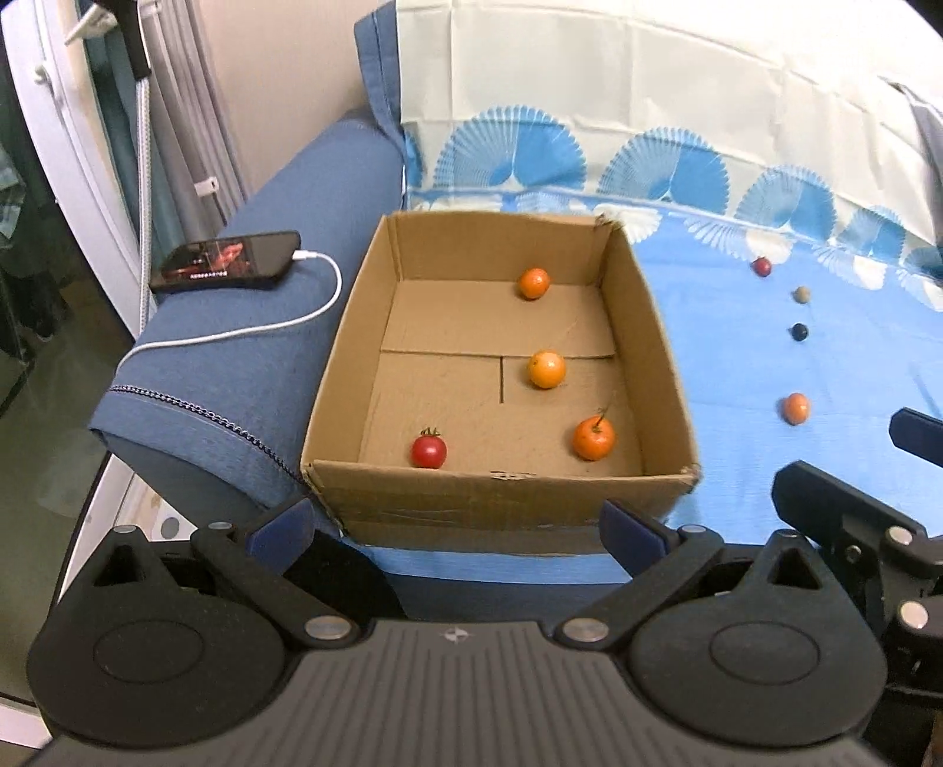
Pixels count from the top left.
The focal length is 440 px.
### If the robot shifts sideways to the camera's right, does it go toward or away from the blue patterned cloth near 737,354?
Toward

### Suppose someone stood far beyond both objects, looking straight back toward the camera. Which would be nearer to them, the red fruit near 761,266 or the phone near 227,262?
The red fruit

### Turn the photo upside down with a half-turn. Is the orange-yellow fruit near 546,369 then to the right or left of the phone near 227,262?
Left

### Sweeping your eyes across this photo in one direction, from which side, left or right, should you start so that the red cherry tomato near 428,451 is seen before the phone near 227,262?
Right

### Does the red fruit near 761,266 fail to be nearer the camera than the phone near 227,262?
Yes

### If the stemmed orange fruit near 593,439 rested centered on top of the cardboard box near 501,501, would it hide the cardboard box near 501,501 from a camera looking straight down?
No

